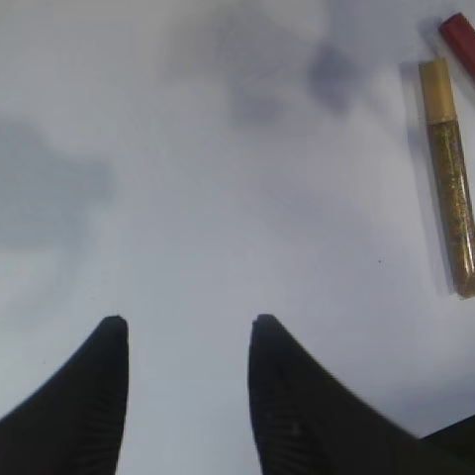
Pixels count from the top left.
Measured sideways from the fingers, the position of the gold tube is 13.9 cm right.
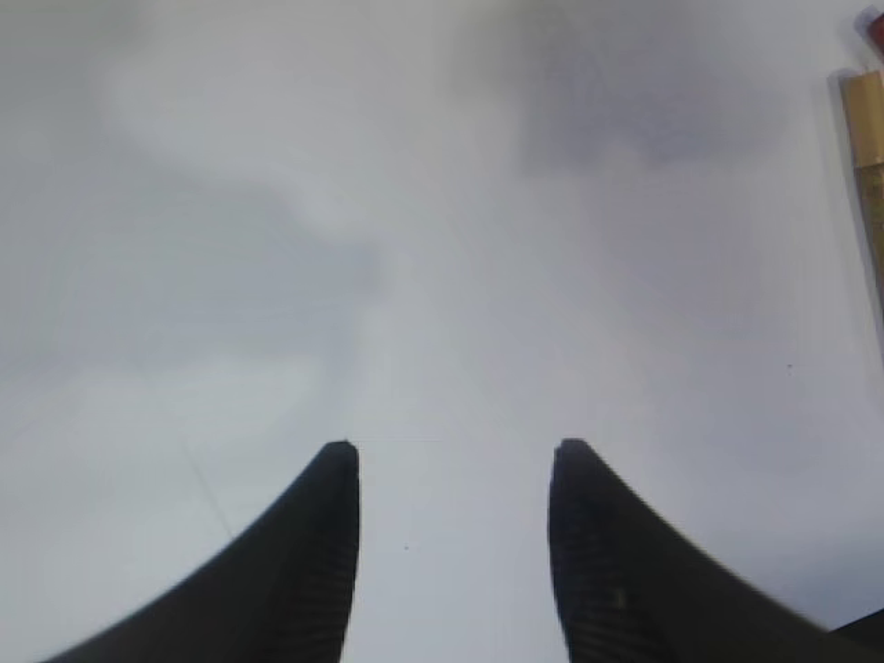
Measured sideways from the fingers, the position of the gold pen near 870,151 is 15.0 cm right.
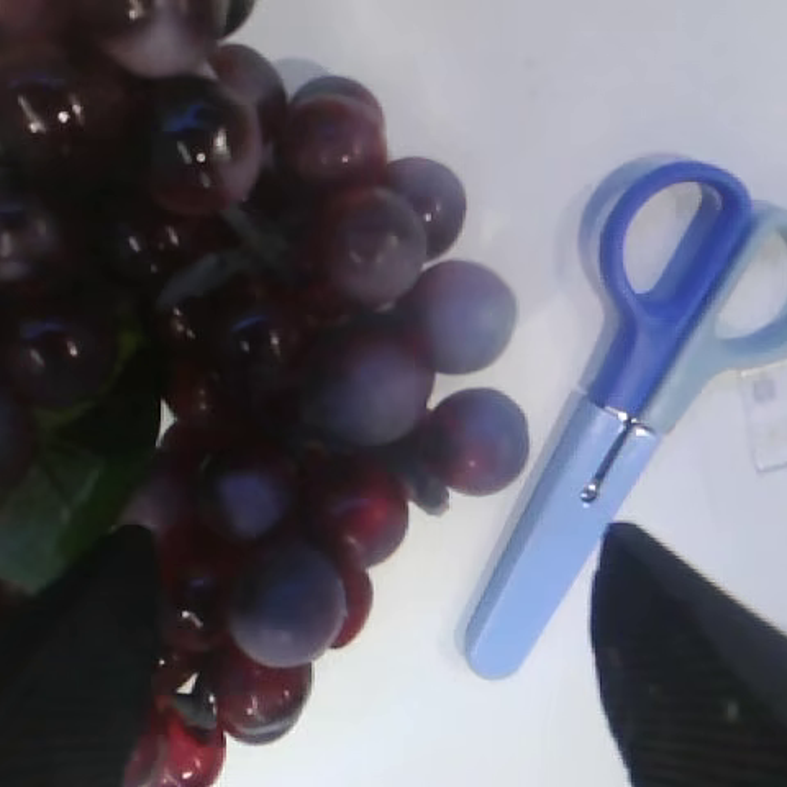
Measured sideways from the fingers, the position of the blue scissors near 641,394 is 5.8 cm right.
